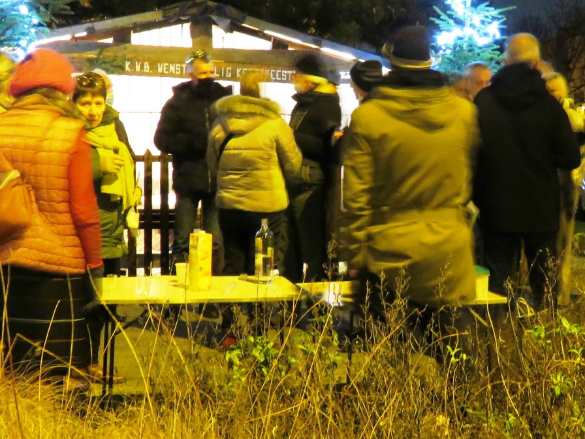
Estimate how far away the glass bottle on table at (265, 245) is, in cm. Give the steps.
Opposite edges: (264, 218), (264, 279)
Actual size ≈ 34.7 cm
Size in pixels = 279 - 218 = 61 px
Focal length ≈ 1030 px
Distance from the camera = focal length × actual size / size in pixels = 1030 × 34.7 / 61 = 585.9 cm
